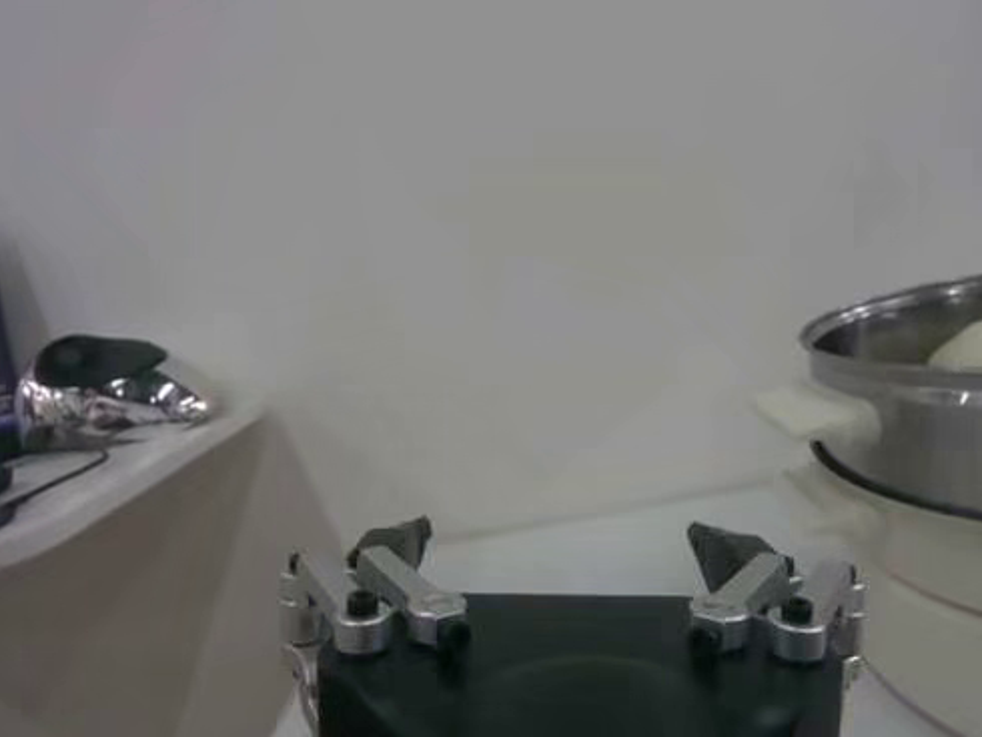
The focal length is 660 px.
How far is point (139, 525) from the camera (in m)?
0.767
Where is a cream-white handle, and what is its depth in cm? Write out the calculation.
Position in the image: (820, 415)
Opposite edges: (755, 409), (877, 416)
Size in pixels = √((877 - 755)² + (416 - 409)²) = 122 px
Real size ≈ 6.8 cm
Depth = focal length × real size / size in pixels = 660 × 6.8 / 122 = 36.8 cm
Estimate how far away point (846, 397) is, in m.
0.356
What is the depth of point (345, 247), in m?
0.700
